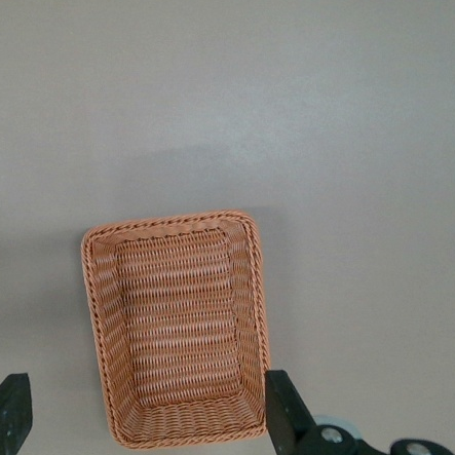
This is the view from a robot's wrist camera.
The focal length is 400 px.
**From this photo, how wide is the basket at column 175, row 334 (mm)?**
238mm

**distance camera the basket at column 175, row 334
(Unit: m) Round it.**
0.61m

